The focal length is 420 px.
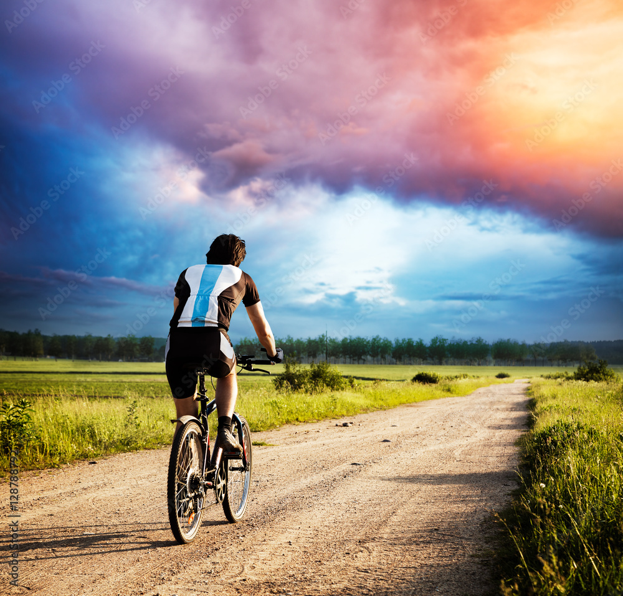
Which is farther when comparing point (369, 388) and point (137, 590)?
point (369, 388)

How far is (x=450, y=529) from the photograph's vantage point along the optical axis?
4227 millimetres

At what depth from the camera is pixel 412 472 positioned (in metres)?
6.86

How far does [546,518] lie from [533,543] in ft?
1.22

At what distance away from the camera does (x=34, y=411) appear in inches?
339

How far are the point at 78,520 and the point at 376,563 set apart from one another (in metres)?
3.22

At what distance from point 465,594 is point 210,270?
319cm

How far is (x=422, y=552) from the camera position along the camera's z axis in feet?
11.9

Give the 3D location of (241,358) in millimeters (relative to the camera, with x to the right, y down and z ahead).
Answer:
(-713, 615, 4297)

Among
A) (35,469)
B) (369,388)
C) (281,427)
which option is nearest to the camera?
(35,469)

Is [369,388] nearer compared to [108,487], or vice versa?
[108,487]

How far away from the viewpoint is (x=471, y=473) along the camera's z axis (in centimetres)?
682

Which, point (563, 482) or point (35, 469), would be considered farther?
point (35, 469)

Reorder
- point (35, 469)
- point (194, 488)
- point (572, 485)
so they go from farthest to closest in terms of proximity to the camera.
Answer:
point (35, 469)
point (572, 485)
point (194, 488)

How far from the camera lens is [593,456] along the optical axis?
219 inches

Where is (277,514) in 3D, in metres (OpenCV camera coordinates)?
(-0.38, 2.42, 4.72)

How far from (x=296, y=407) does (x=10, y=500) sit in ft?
33.2

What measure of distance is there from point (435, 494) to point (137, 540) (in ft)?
11.9

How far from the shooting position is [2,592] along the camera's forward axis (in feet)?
9.80

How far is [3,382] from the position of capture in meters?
48.4

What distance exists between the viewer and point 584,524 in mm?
3357

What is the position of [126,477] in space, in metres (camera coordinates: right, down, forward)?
(-2.79, 2.72, 6.37)

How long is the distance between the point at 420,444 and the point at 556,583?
7374mm
